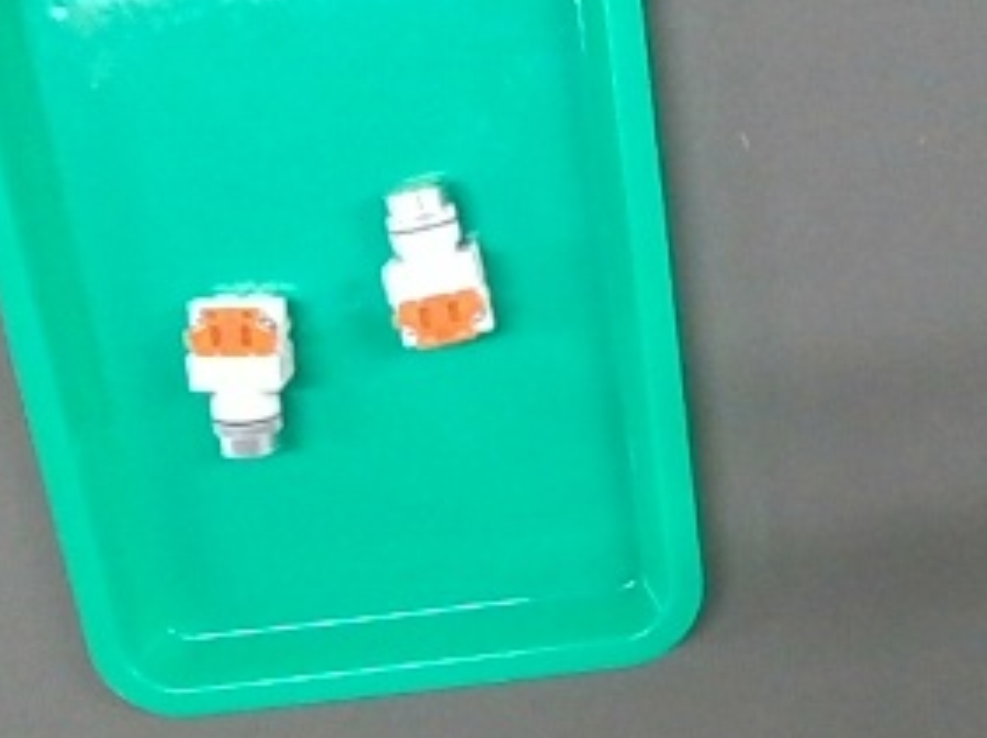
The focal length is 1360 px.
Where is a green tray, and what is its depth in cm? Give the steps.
Location: (197, 71)
Endpoints: (3, 320), (667, 241)
Apparent size = sqrt((667 - 3)^2 + (320 - 241)^2) = 669 px
Real size ≈ 26.4 cm
Distance from the camera = focal length * real size / apparent size = 1360 * 26.4 / 669 = 53.7 cm
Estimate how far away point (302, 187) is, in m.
0.548
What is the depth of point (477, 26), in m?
0.530
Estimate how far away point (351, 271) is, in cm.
55.9
